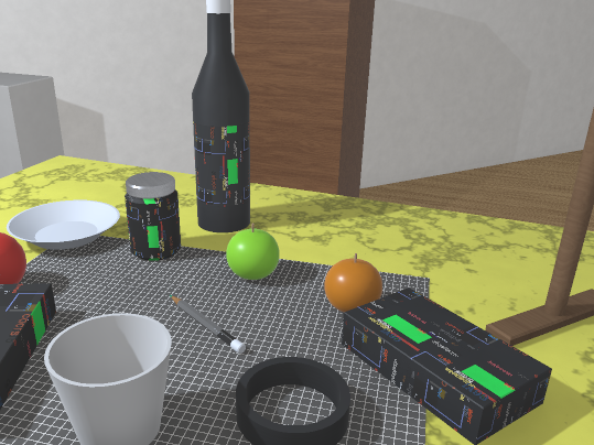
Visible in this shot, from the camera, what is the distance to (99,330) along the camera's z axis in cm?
44.9

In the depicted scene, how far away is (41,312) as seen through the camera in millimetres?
548

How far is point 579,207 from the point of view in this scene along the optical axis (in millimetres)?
556

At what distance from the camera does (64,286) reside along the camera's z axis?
2.104ft

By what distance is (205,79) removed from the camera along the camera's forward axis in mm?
723

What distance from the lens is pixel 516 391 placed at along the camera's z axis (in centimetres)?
45.3

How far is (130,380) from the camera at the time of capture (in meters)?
0.379

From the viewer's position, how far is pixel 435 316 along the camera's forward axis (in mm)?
543

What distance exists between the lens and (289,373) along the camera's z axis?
0.496 m
